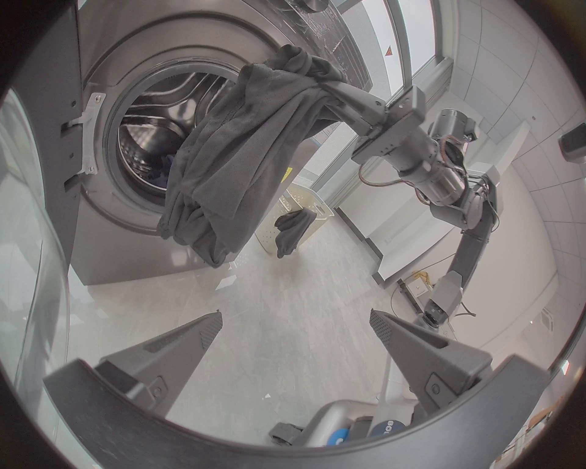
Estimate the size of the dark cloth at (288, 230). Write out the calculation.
True size ≈ 21.9 cm
Endpoints: (277, 247), (303, 208)
Size in pixels = √((303 − 277)² + (247 − 208)²) = 47 px
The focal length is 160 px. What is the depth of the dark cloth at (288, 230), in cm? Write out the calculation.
Depth = focal length × true size ÷ size in pixels = 160 × 21.9 ÷ 47 = 74.6 cm
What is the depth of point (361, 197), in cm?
231.5
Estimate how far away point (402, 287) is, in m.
2.208
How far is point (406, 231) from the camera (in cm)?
218.9
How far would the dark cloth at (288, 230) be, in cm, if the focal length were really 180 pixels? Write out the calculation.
Depth = focal length × true size ÷ size in pixels = 180 × 21.9 ÷ 47 = 83.9 cm
